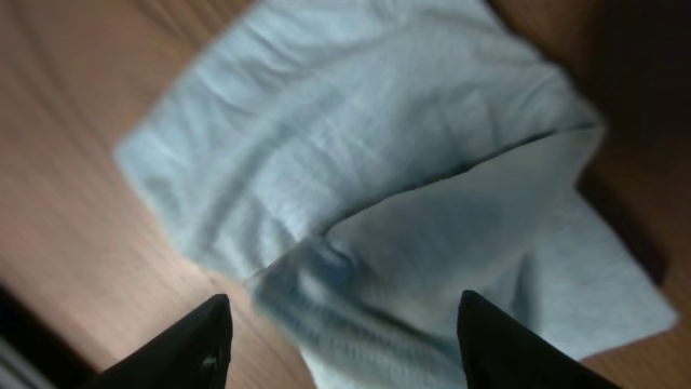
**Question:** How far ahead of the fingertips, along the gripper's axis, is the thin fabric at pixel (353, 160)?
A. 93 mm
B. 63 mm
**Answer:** A.

